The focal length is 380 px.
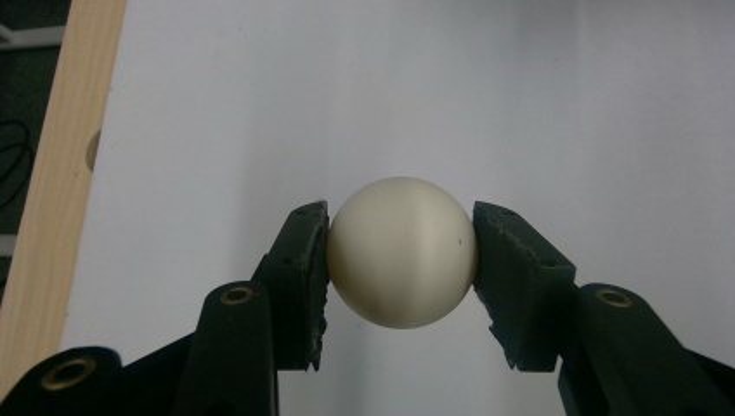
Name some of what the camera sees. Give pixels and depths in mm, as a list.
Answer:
- cream-white ball (401,253): 79 mm

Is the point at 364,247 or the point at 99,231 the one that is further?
the point at 99,231

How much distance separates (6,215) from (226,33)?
141.0cm

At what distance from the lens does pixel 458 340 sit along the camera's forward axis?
24.3 centimetres

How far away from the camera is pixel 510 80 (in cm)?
27.1

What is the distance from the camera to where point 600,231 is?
23.8cm

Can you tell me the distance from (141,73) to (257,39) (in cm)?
12.0

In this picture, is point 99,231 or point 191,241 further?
point 99,231

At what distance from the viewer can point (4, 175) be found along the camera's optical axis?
50.27 inches

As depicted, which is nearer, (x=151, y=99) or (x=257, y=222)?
(x=257, y=222)

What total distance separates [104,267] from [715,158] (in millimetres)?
454

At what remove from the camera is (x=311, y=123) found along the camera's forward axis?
0.300 metres

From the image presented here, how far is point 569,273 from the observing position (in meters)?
0.063

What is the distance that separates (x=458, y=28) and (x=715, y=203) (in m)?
0.206

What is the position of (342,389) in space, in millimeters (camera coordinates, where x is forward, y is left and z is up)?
(252, 17, -122)

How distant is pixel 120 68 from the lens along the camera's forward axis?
360 millimetres

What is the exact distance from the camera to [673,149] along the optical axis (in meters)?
0.239

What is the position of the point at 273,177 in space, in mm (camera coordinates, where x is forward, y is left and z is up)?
(297, 75, 24)
